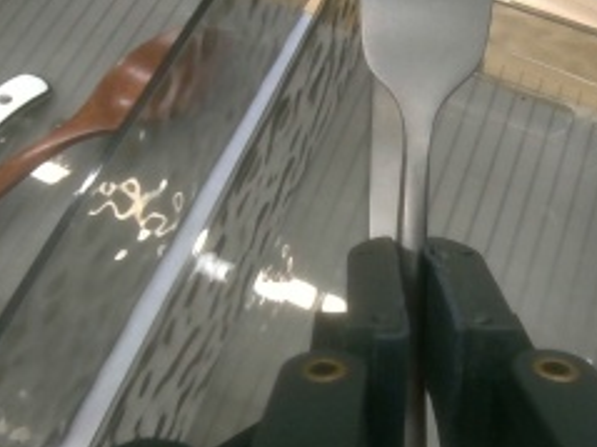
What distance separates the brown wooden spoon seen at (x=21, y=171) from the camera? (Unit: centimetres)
~24.5 centimetres
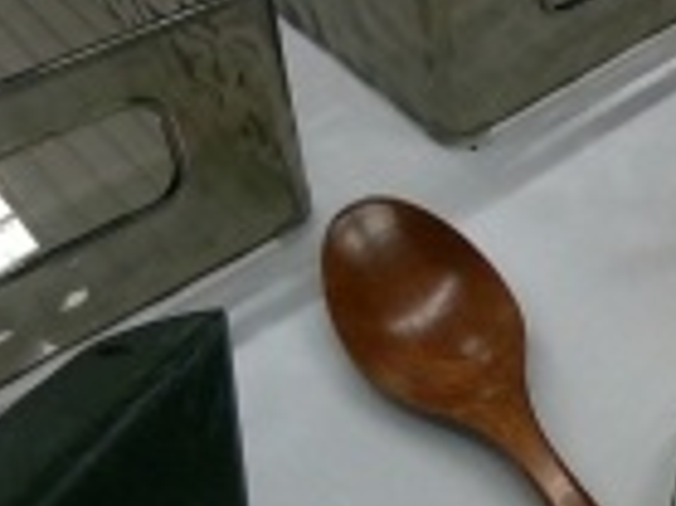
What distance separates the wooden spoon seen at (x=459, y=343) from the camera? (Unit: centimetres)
~25.0 centimetres
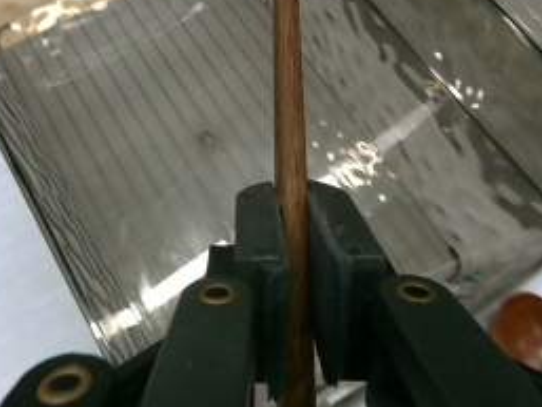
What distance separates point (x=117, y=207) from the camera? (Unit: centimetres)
~22.8 centimetres
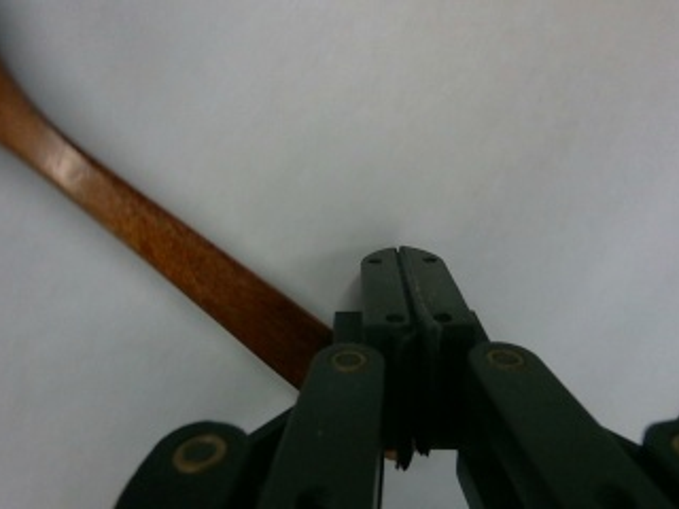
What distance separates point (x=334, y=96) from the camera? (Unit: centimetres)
~10.6 centimetres
